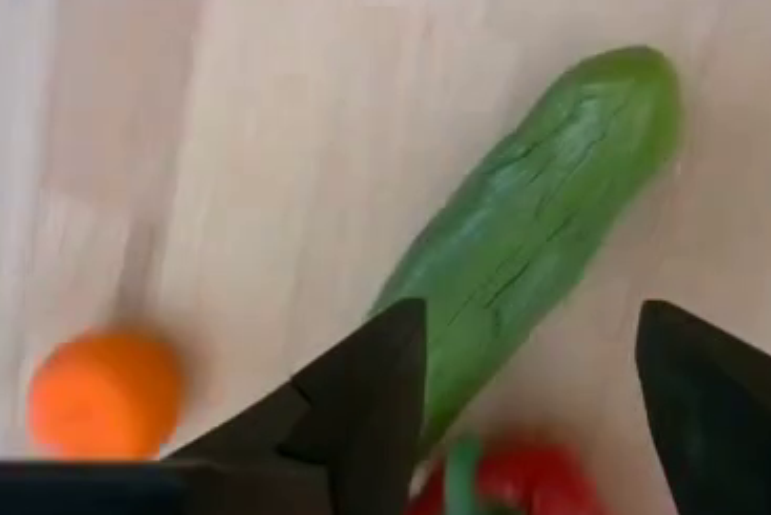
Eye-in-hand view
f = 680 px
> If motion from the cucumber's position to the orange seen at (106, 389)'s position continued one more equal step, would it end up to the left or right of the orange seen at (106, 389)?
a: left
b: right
a: left
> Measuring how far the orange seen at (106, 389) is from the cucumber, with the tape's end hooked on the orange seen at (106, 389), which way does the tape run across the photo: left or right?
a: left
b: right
b: right
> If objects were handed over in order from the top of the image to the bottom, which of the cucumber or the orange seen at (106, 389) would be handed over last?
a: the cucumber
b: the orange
b: the orange
